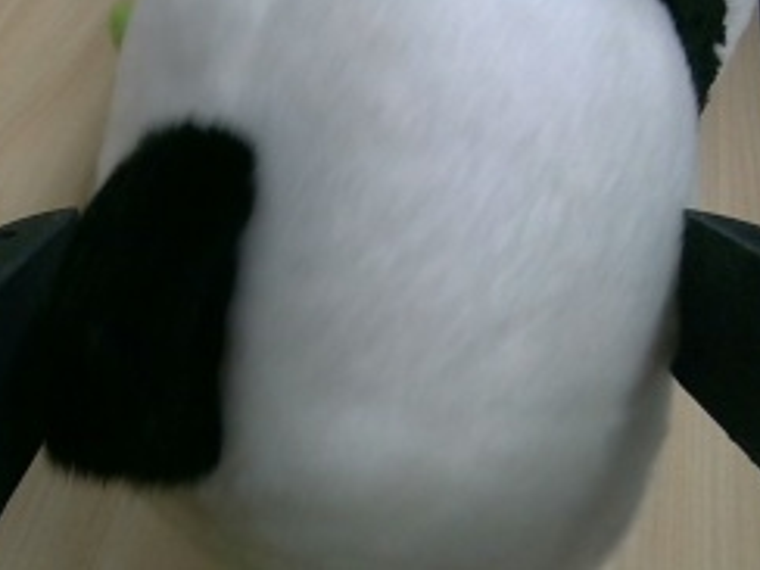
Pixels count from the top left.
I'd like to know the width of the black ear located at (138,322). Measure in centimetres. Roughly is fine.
approximately 2 centimetres
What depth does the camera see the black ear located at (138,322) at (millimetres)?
approximately 81 millimetres
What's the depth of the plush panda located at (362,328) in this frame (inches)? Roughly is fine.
approximately 3 inches
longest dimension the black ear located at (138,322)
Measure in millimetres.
approximately 46 millimetres
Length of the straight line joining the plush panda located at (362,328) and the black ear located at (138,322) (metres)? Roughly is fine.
approximately 0.03 metres
